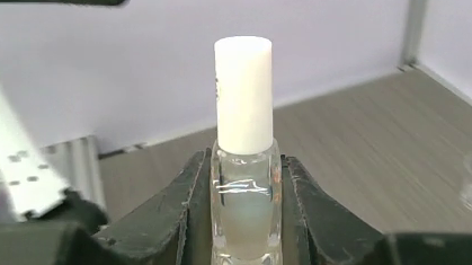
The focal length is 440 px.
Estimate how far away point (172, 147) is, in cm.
80.5
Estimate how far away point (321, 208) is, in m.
0.094
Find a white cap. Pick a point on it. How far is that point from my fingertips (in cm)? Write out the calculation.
Where the fingertips would meet: at (249, 166), depth ≈ 14.9 cm
White cap: at (245, 80), depth ≈ 11.7 cm
Ahead = object depth − fingertip depth = 11.7 − 14.9 = -3.2 cm
Right of the fingertips ≈ 0.0 cm
Down from the fingertips ≈ -2.7 cm
Total distance = √(ahead² + right² + down²) = √((-3.2)² + 0.0² + (-2.7)²) = 4.2 cm
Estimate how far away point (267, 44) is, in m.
0.118
